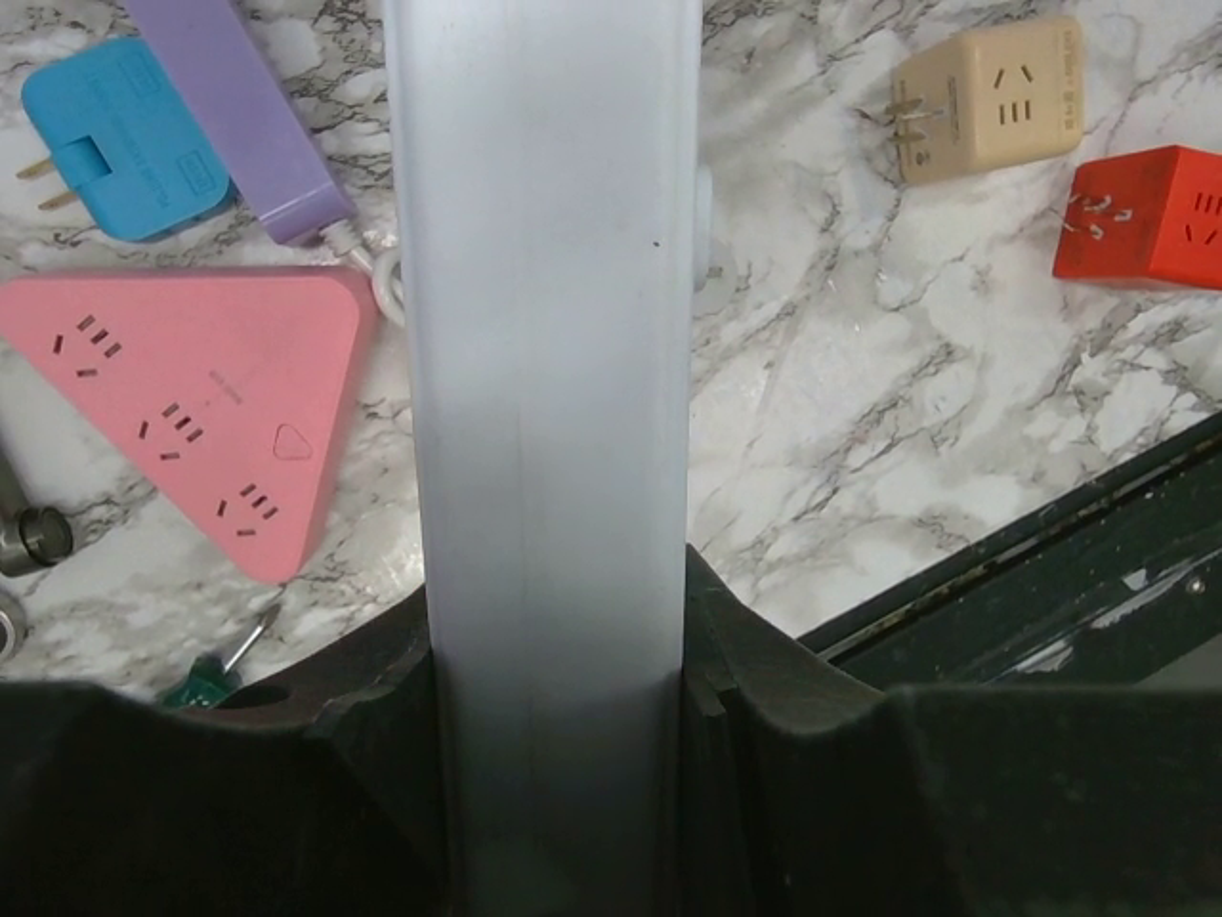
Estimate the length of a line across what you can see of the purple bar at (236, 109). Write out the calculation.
True size ≈ 3.1 cm
Edge pixels: (205, 129), (280, 82)
Apparent size = √((280 − 205)² + (129 − 82)²) = 89 px
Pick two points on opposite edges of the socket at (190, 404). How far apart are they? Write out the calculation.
True size ≈ 10.0 cm
Edge pixels: (187, 271), (193, 521)
Apparent size = √((193 − 187)² + (521 − 271)²) = 250 px
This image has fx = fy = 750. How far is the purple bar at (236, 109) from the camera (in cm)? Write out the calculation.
Distance = focal length × true size / apparent size = 750 × 3.1 / 89 = 26.1 cm
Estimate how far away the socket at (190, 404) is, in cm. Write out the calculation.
Distance = focal length × true size / apparent size = 750 × 10.0 / 250 = 30.0 cm
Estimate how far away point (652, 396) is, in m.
0.075
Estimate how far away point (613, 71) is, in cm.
6.7
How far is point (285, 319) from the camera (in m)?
0.280
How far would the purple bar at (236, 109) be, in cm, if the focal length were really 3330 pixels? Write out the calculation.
Distance = focal length × true size / apparent size = 3330 × 3.1 / 89 = 116.0 cm
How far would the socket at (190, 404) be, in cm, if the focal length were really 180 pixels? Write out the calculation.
Distance = focal length × true size / apparent size = 180 × 10.0 / 250 = 7.2 cm
